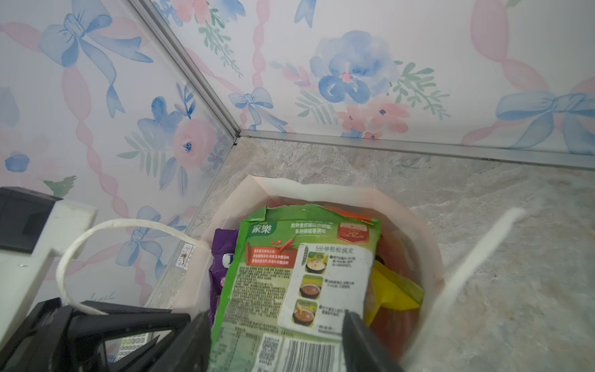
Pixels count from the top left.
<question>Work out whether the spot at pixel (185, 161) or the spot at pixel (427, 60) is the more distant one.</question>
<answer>the spot at pixel (185, 161)</answer>
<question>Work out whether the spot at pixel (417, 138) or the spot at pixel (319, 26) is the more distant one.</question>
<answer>the spot at pixel (417, 138)</answer>
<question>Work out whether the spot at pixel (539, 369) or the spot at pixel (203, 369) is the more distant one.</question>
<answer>the spot at pixel (539, 369)</answer>
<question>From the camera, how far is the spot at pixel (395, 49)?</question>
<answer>0.383 m</answer>
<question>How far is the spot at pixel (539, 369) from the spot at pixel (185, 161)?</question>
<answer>0.731 m</answer>
